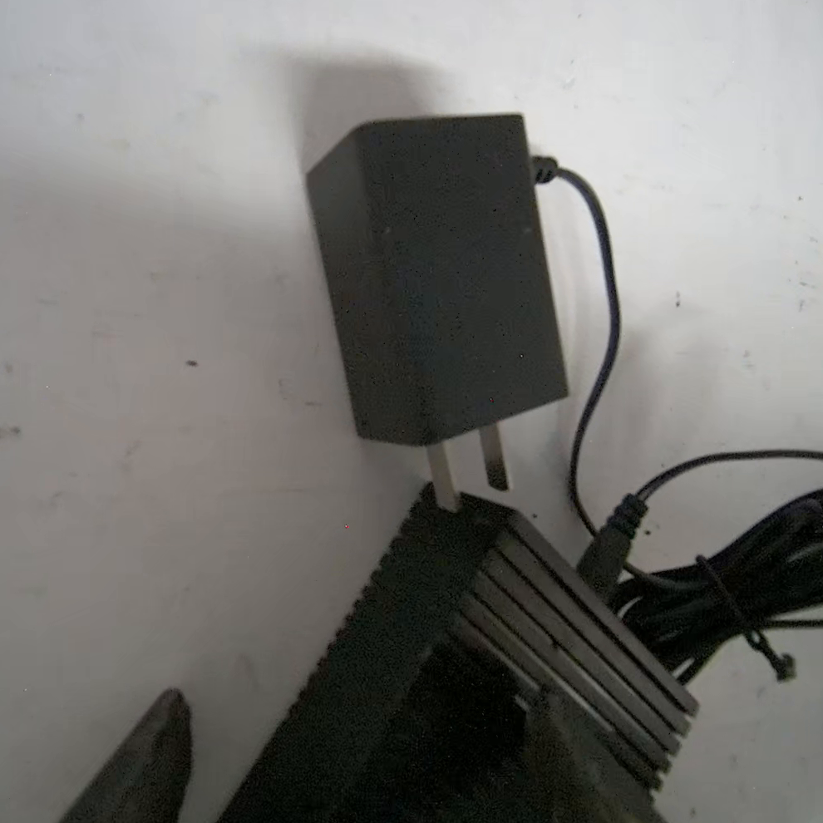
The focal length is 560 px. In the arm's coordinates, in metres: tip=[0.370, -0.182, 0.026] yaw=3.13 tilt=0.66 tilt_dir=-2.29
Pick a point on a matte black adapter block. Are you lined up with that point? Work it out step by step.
Matte black adapter block: pixel (425, 214)
Spot straight below the gripper: (347, 718)
Offset right in the image ≈ 0.010 m
Offset up in the image ≈ 0.078 m
Image right, in the arm's axes = (cos(yaw), sin(yaw)) = (cos(3.13), sin(3.13)) = (-1.000, 0.012)
Image up, in the arm's axes = (-sin(yaw), cos(yaw)) = (-0.012, -1.000)
Move = offset right × image right + offset up × image up = 0.010 × (-1.000, 0.012) + 0.078 × (-0.012, -1.000) = (-0.011, -0.078) m
Goal = tip + move = (0.370, -0.182) + (-0.011, -0.078) = (0.359, -0.260) m
Distance to move = √((-0.011)² + (-0.078)²) = 0.079 m
Lined up (within 0.02 m)? 0.079 ≥ 0.02, so no
